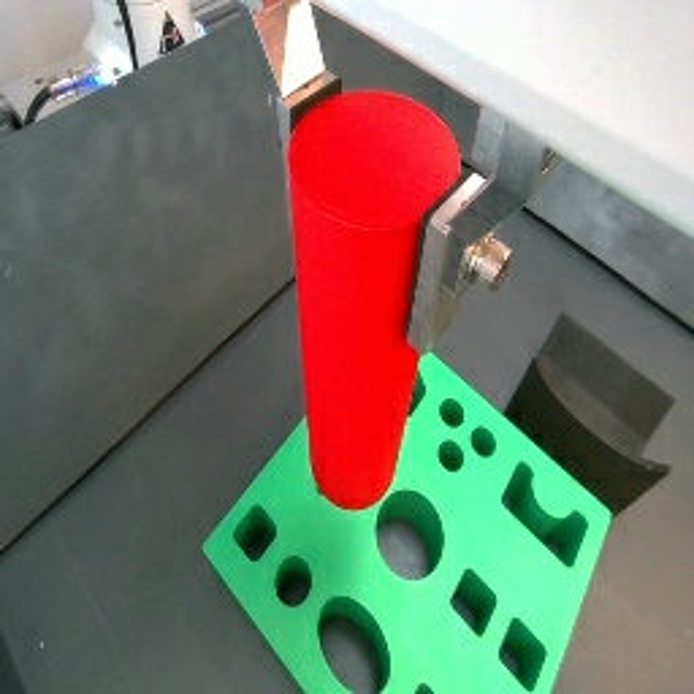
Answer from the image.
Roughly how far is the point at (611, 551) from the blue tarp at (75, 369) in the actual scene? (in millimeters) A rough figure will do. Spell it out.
Not in frame

